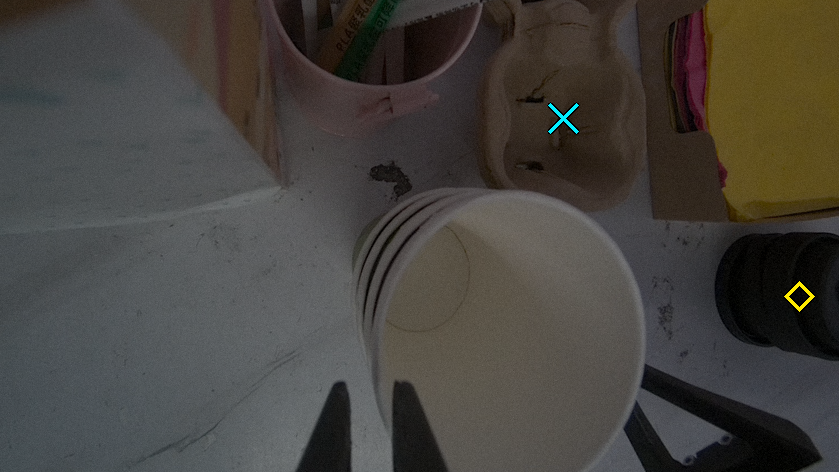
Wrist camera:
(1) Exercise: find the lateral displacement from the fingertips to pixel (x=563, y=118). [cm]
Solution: Right: 14.1 cm.
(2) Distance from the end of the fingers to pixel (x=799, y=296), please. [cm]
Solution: Around 36.0 cm.
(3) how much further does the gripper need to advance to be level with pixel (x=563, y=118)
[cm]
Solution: Around 20.6 cm.
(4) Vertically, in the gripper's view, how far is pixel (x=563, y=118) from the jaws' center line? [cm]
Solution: Up: 1.0 cm.
